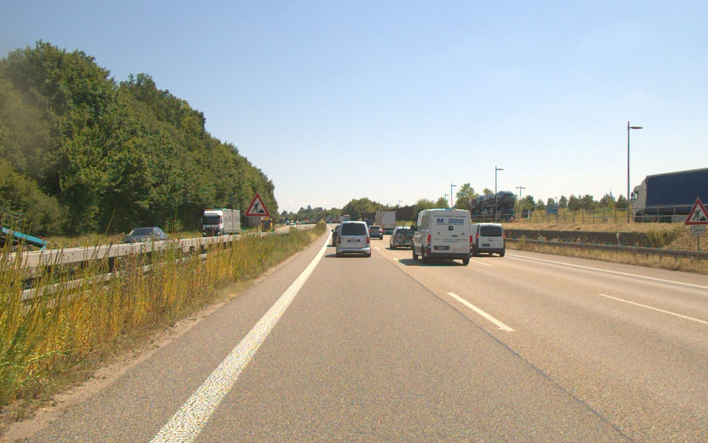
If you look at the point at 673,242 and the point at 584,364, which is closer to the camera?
the point at 584,364

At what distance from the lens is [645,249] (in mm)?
30383

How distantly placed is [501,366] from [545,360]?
60 cm

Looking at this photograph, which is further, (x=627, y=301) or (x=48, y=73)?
(x=48, y=73)

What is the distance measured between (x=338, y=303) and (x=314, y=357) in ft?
18.5

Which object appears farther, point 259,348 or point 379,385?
point 259,348

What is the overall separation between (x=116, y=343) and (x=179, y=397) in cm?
246

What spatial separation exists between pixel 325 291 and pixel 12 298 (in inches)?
404

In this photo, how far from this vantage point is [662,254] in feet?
94.0

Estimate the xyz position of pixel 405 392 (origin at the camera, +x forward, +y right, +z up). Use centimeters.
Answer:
(634, 49, -154)

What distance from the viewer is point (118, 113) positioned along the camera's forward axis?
246ft

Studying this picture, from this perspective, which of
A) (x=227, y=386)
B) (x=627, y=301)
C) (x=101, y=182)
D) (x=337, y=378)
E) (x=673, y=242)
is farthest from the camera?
(x=101, y=182)

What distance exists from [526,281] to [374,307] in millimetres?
8210

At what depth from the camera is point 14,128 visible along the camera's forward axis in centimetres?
5641

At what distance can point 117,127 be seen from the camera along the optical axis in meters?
73.4

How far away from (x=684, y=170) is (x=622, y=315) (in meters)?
42.9

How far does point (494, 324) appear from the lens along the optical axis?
10.9m

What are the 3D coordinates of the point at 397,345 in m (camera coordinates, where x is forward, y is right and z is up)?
(8.80, 0.57, -1.56)

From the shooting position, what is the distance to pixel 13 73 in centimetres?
6476

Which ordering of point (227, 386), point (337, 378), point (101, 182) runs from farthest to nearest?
1. point (101, 182)
2. point (337, 378)
3. point (227, 386)

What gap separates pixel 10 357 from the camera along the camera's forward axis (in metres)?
5.66

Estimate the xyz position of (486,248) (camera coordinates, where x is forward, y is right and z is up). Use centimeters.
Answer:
(3599, 714, -136)

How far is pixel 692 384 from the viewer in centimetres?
672
